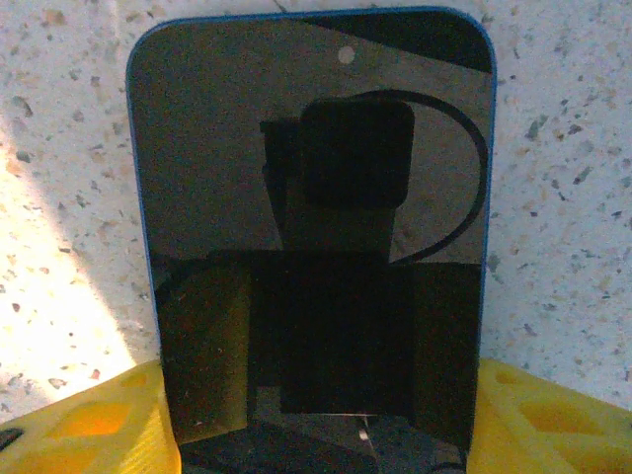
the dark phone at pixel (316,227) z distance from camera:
0.078 m
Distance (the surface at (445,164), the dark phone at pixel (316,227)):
0.028 m
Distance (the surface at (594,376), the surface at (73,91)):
0.142 m
